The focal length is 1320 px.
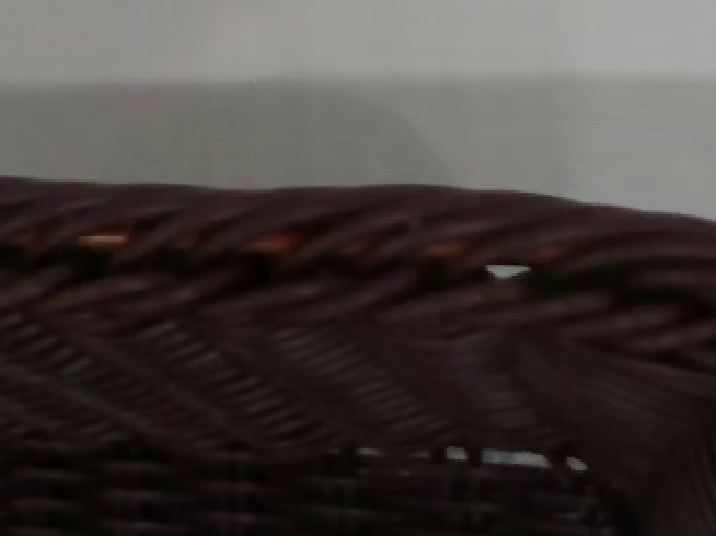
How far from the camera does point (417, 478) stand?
0.263 meters

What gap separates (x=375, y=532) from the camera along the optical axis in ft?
0.860

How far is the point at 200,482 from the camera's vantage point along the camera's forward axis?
26.4 centimetres

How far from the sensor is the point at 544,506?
0.260 meters

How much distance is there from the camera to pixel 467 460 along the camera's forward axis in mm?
263

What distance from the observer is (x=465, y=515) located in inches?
10.29

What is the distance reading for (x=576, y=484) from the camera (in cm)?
26.0

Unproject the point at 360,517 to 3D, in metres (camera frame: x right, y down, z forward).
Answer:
(0.000, 0.049, 0.263)

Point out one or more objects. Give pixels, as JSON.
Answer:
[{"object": "basket", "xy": [366, 403]}]

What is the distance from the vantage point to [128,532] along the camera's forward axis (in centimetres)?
26.4
